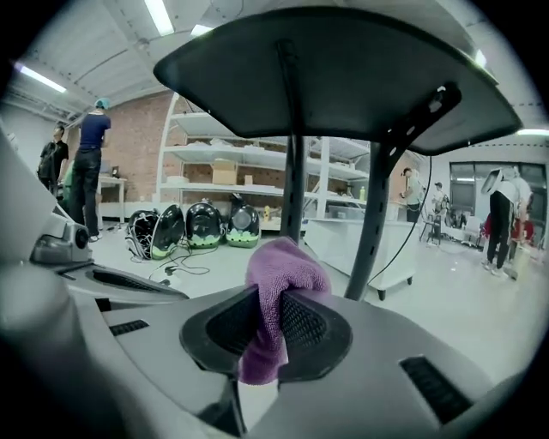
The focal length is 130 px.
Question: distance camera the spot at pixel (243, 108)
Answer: It's about 0.18 m away.

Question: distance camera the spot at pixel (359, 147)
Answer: It's about 1.65 m away.

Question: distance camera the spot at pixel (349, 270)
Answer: It's about 0.75 m away.

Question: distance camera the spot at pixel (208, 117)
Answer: It's about 1.19 m away.

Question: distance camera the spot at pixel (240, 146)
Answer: It's about 1.92 m away.

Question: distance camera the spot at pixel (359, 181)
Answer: It's about 2.10 m away.

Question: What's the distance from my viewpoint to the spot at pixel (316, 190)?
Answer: About 1.75 m from the camera.

